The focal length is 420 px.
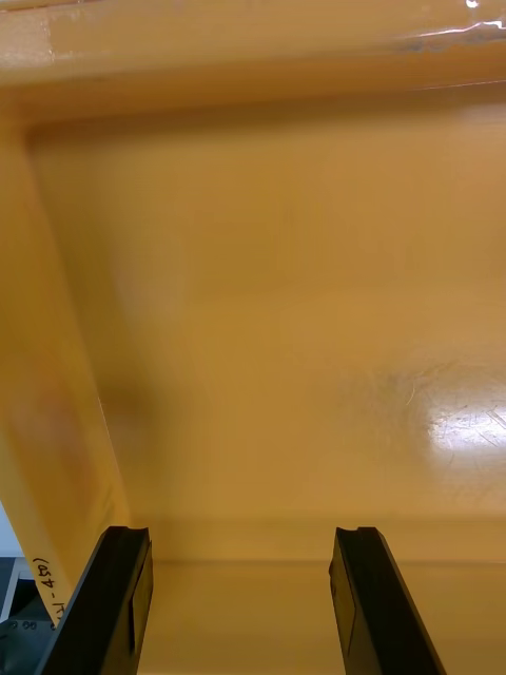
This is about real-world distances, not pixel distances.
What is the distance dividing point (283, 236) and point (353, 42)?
8.9cm

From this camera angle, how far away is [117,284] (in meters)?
0.197

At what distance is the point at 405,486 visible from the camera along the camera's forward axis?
0.786ft

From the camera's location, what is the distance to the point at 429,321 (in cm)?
19.5

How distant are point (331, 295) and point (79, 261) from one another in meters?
0.118

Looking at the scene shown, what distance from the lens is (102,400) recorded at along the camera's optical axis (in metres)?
0.227

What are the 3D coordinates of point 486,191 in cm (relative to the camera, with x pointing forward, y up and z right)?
(16.9, 6.0, 9.9)

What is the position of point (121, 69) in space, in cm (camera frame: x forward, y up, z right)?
(10.2, 6.7, -3.0)

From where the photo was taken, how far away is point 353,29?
9.6 centimetres

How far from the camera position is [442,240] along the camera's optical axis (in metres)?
0.178

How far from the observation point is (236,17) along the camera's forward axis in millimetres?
96

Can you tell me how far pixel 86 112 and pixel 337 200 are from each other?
0.105 meters

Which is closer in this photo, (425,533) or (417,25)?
(417,25)

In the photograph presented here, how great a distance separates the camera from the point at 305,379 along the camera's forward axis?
0.698 feet

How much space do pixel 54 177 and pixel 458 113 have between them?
0.542 ft

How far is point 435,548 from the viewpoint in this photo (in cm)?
26.1

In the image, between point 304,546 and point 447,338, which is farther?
point 304,546

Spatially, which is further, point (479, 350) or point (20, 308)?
point (479, 350)

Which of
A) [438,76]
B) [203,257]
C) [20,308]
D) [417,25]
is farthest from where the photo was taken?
[203,257]

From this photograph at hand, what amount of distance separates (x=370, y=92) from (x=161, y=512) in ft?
0.817

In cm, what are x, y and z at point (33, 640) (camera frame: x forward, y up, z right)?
(47.9, -35.3, -24.5)

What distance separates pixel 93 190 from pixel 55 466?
125 millimetres

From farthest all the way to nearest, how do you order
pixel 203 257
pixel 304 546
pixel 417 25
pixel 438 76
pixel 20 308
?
pixel 304 546
pixel 203 257
pixel 20 308
pixel 438 76
pixel 417 25
